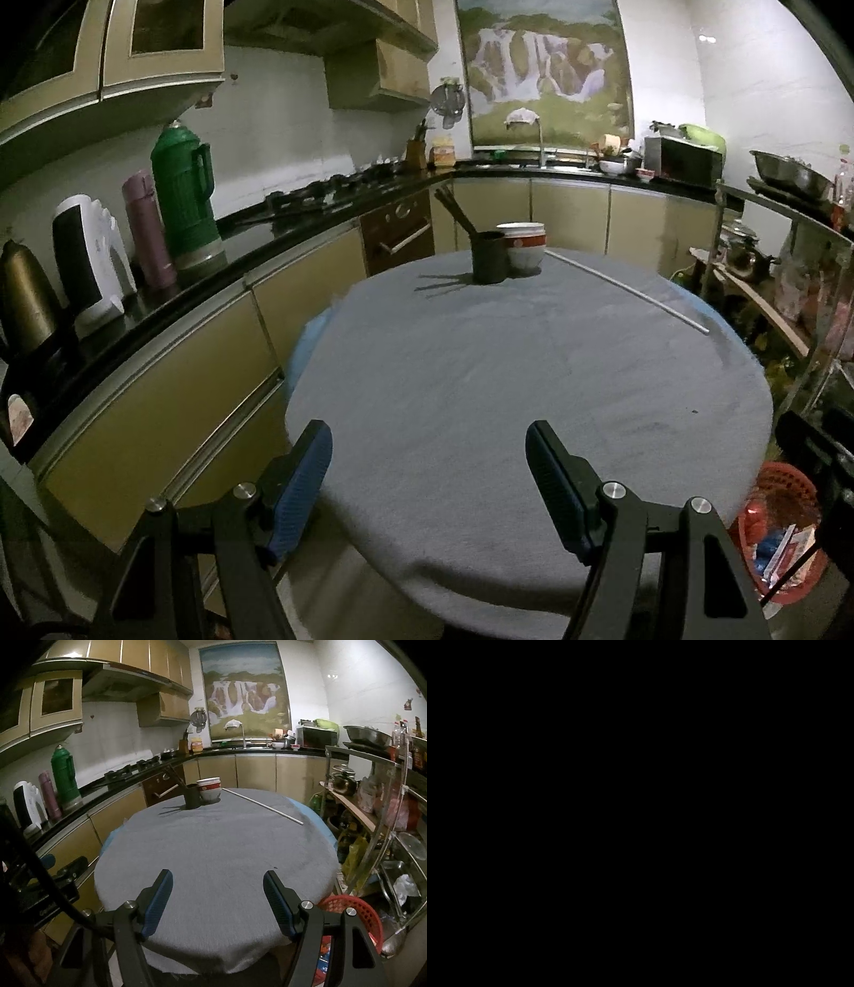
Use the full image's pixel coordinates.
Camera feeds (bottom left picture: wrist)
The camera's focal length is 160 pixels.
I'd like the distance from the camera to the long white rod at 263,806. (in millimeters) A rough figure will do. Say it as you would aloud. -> Seven hundred three millimetres
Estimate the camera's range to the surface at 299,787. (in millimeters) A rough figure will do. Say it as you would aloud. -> One thousand five hundred eighty-five millimetres
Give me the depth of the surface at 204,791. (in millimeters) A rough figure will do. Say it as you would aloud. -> Seven hundred forty-nine millimetres
